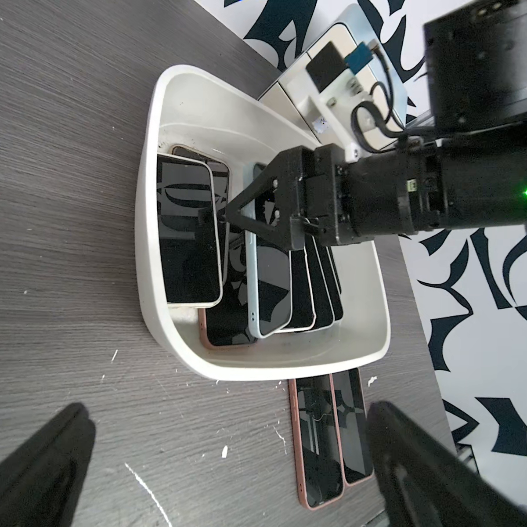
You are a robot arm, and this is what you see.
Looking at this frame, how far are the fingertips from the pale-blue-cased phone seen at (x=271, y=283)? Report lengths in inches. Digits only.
8.8

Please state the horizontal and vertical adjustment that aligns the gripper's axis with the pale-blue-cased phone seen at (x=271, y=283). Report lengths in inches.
right by 2.0 and down by 3.1

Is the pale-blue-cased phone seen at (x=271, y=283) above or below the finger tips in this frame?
above

